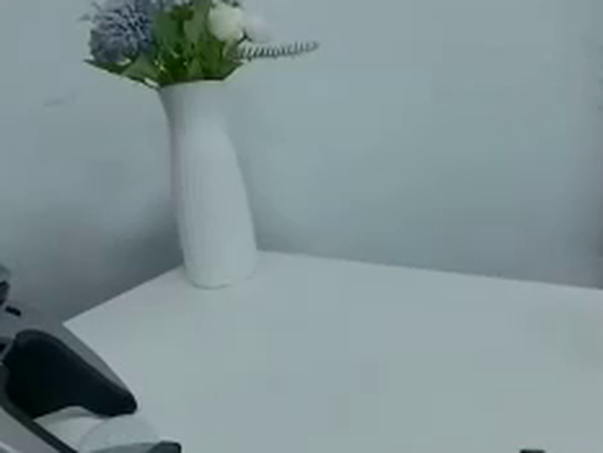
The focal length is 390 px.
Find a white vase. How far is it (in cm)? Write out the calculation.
Position in the image: (208, 187)
Edge pixels: (173, 189), (242, 178)
Span in the image = √((242 - 173)² + (189 - 178)²) = 70 px
True span ≈ 8.2 cm
Depth = focal length × true span / span in the image = 390 × 8.2 / 70 = 45.7 cm
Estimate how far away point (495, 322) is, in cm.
34.5
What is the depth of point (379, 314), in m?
0.377
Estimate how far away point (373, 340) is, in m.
0.334
